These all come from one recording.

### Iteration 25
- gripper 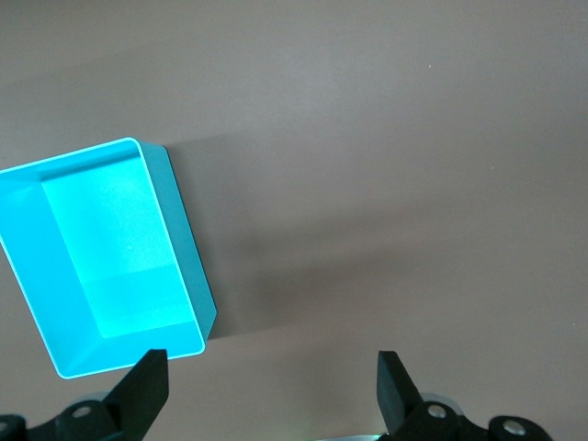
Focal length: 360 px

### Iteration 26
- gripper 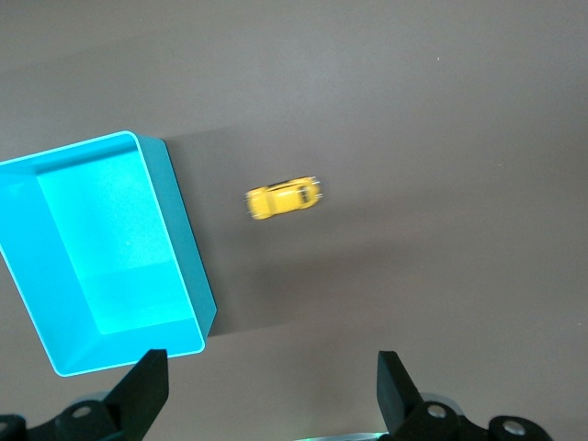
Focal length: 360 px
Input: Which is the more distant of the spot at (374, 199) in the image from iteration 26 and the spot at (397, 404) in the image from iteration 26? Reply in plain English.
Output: The farther one is the spot at (374, 199) in the image from iteration 26.
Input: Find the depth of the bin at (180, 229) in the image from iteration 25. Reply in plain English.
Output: 540 mm.
